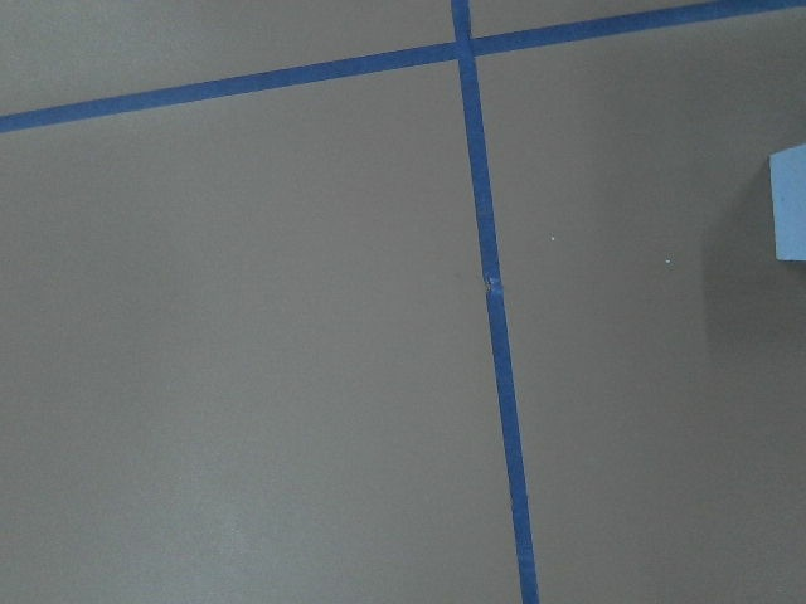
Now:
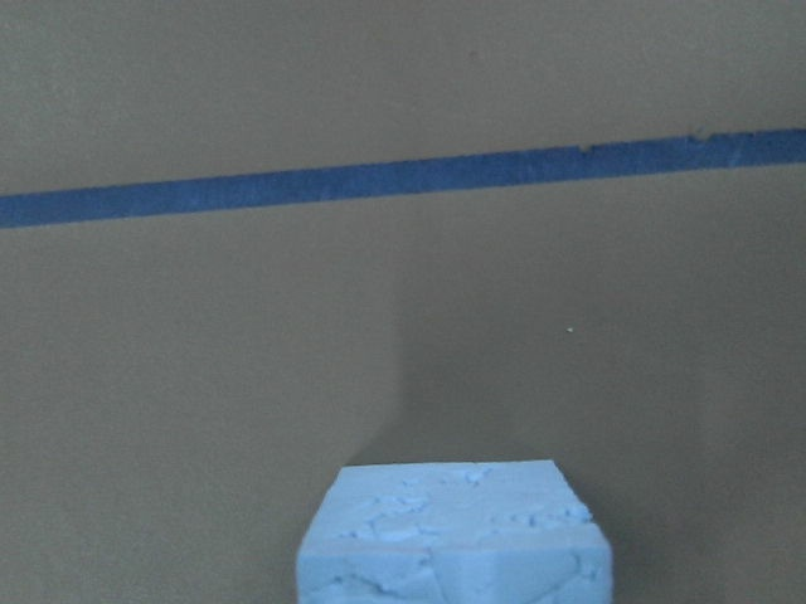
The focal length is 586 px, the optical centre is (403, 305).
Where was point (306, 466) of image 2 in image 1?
[747, 159]
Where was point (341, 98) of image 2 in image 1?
out of view
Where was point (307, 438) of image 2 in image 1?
[748, 144]
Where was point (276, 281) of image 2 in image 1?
[729, 60]
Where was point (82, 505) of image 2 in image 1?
[623, 190]
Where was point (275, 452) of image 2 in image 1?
[730, 153]
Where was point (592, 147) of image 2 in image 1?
out of view
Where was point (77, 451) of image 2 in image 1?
[620, 161]
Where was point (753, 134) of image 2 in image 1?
out of view
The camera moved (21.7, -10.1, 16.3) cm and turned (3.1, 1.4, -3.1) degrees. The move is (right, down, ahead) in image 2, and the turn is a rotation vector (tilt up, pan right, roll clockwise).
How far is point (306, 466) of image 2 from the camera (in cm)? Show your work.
Same point in image 1: (747, 159)
Lens distortion: small
Without the rotation = (747, 159) rotated by (-3.1, -1.4, 3.1) degrees = (731, 212)
Shift in x = 731 - 306 = 425 px
Pixels from centre = 731 - 403 = 328 px
Depth = (focal length × move right - pixels from centre × move ahead) / shift = (586 × 21.7 - 328 × 16.3) / 425 = (12716.2 - 5346.4) / 425 = 7369.8 / 425 = 17.3 cm
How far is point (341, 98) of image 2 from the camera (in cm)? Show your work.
Same point in image 1: out of view, so can't triangulate
Estimated depth ≈ 17.0 cm
